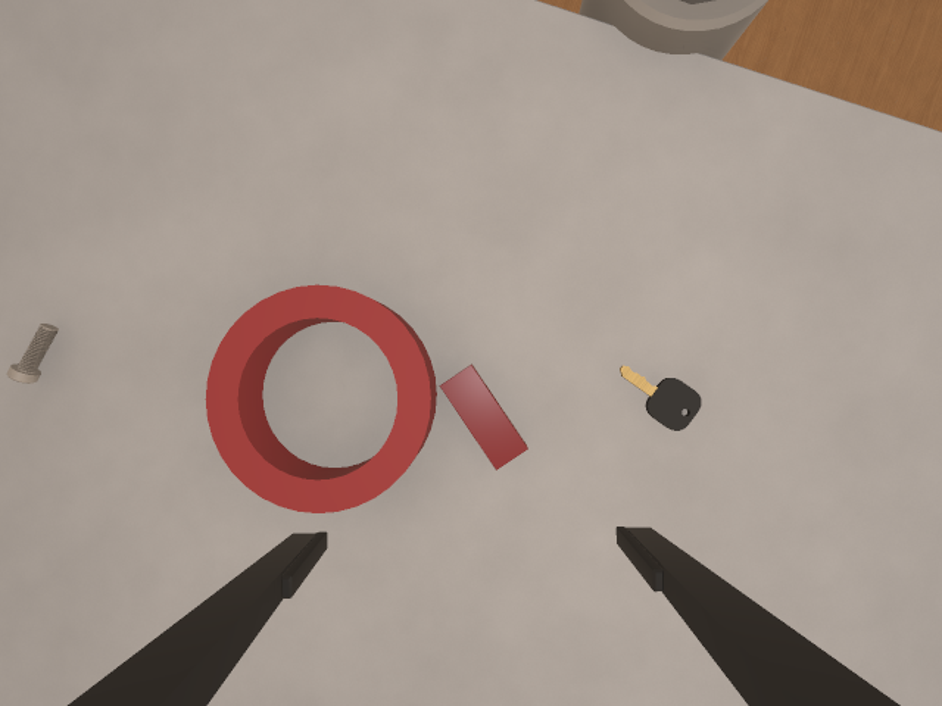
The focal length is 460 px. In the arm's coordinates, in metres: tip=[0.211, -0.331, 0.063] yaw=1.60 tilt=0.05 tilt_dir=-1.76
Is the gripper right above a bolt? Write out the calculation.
Bolt: at (33, 356)
Where the gripper would land: (480, 456)
Offset right in the image ≈ -0.229 m
Offset up in the image ≈ 0.055 m
Image right, in the arm's axes = (cos(yaw), sin(yaw)) = (cos(1.60), sin(1.60)) = (-0.029, 1.000)
Image up, in the arm's axes = (-sin(yaw), cos(yaw)) = (-1.000, -0.029)
Move = offset right × image right + offset up × image up = -0.229 × (-0.029, 1.000) + 0.055 × (-1.000, -0.029) = (-0.048, -0.231) m
Target = tip + move = (0.211, -0.331) + (-0.048, -0.231) = (0.163, -0.562) m
Distance to move = √((-0.048)² + (-0.231)²) = 0.236 m
Lined up (within 0.02 m)? 0.236 ≥ 0.02, so no
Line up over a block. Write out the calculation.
Block: at (484, 416)
Where the gripper would land: (480, 456)
Offset right in the image ≈ 0.003 m
Offset up in the image ≈ 0.022 m
Image right, in the arm's axes = (cos(yaw), sin(yaw)) = (cos(1.60), sin(1.60)) = (-0.029, 1.000)
Image up, in the arm's axes = (-sin(yaw), cos(yaw)) = (-1.000, -0.029)
Move = offset right × image right + offset up × image up = 0.003 × (-0.029, 1.000) + 0.022 × (-1.000, -0.029) = (-0.022, 0.002) m
Target = tip + move = (0.211, -0.331) + (-0.022, 0.002) = (0.189, -0.329) m
Distance to move = √((-0.022)² + 0.002²) = 0.022 m
Lined up already (within 0.02 m)? 0.022 ≥ 0.02, so no
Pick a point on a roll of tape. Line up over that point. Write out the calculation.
Roll of tape: at (250, 424)
Where the gripper would land: (480, 456)
Offset right in the image ≈ -0.111 m
Offset up in the image ≈ 0.019 m
Image right, in the arm's axes = (cos(yaw), sin(yaw)) = (cos(1.60), sin(1.60)) = (-0.029, 1.000)
Image up, in the arm's axes = (-sin(yaw), cos(yaw)) = (-1.000, -0.029)
Move = offset right × image right + offset up × image up = -0.111 × (-0.029, 1.000) + 0.019 × (-1.000, -0.029) = (-0.016, -0.112) m
Target = tip + move = (0.211, -0.331) + (-0.016, -0.112) = (0.195, -0.443) m
Distance to move = √((-0.016)² + (-0.112)²) = 0.113 m
Lined up already (within 0.02 m)? 0.113 ≥ 0.02, so no
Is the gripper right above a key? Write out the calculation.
Key: at (667, 399)
Where the gripper would land: (480, 456)
Offset right in the image ≈ 0.094 m
Offset up in the image ≈ 0.028 m
Image right, in the arm's axes = (cos(yaw), sin(yaw)) = (cos(1.60), sin(1.60)) = (-0.029, 1.000)
Image up, in the arm's axes = (-sin(yaw), cos(yaw)) = (-1.000, -0.029)
Move = offset right × image right + offset up × image up = 0.094 × (-0.029, 1.000) + 0.028 × (-1.000, -0.029) = (-0.031, 0.093) m
Target = tip + move = (0.211, -0.331) + (-0.031, 0.093) = (0.180, -0.238) m
Distance to move = √((-0.031)² + 0.093²) = 0.098 m
Lined up (within 0.02 m)? 0.098 ≥ 0.02, so no
